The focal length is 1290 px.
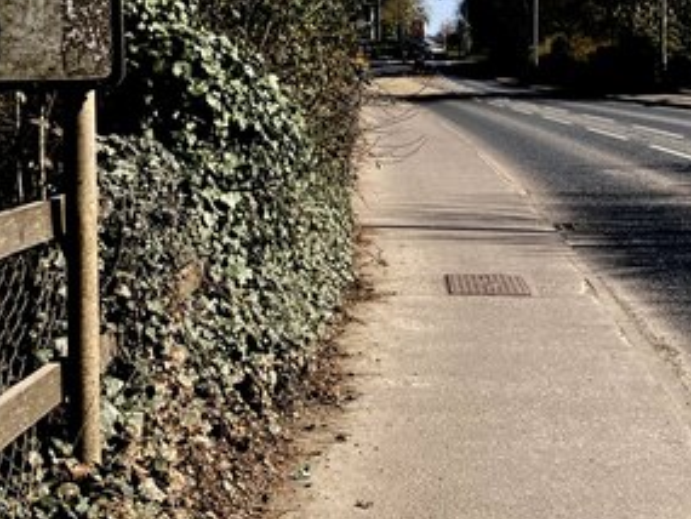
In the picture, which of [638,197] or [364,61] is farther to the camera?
[638,197]

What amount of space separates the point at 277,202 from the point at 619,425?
6.80 feet

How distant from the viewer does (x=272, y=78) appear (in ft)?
22.2

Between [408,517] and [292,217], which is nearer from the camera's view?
[408,517]

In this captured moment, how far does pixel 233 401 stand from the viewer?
19.0 feet

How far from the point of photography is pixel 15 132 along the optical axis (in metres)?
7.25

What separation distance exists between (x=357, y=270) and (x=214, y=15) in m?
3.83

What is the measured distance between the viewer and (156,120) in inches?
238

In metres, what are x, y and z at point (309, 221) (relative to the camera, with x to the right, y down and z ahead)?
(-0.21, -0.22, 7.54)

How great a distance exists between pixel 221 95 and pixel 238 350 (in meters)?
1.23

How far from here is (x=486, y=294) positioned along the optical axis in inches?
399

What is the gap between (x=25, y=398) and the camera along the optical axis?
3.63 meters

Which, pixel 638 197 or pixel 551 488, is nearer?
pixel 551 488

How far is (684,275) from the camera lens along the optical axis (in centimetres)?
1101

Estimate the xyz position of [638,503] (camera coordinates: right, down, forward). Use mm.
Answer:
(1206, 999, 5308)

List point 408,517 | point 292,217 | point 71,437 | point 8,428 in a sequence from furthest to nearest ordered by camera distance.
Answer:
point 292,217 > point 408,517 > point 71,437 > point 8,428

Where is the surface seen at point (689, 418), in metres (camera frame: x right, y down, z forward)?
(1.78, 0.82, 6.64)

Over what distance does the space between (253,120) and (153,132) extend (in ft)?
1.74

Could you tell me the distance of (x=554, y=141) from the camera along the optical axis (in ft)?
85.5

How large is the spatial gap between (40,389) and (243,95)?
2.82m

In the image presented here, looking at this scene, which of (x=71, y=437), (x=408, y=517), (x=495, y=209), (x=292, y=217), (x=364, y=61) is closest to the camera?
(x=71, y=437)

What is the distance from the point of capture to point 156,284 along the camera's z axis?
4860 millimetres

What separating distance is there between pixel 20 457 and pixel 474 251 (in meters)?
8.78
